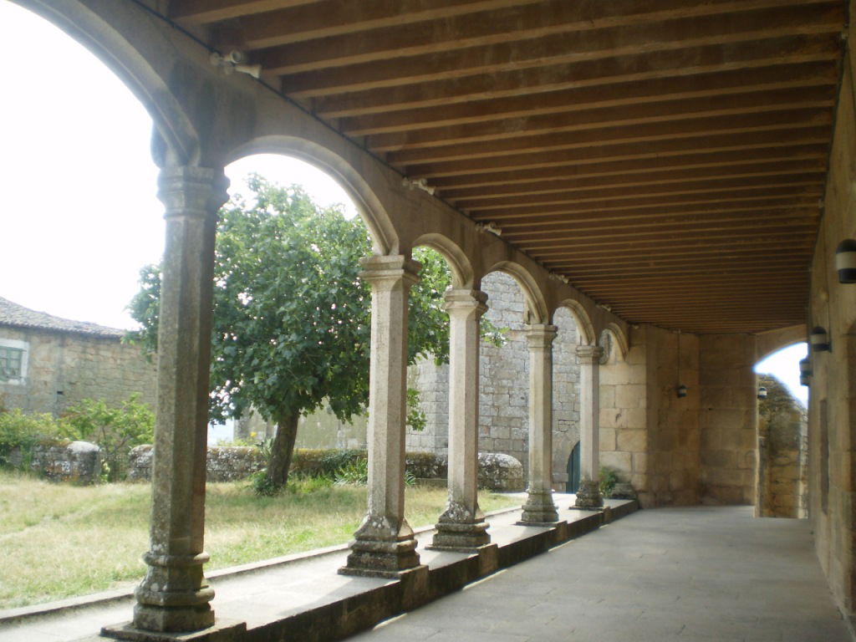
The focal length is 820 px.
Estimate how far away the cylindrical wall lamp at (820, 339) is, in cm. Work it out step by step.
Opposite edges: (819, 325), (819, 352)
Real size: about 19.9 cm
Size in pixels = 352 - 325 = 27 px
Distance from the camera = focal length * real size / size in pixels = 820 * 19.9 / 27 = 604.4 cm
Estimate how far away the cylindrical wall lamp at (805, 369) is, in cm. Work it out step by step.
Opposite edges: (806, 356), (807, 387)
Real size: about 32.9 cm
Size in pixels = sqrt((807 - 806)^2 + (387 - 356)^2) = 31 px
Distance from the camera = focal length * real size / size in pixels = 820 * 32.9 / 31 = 870.3 cm
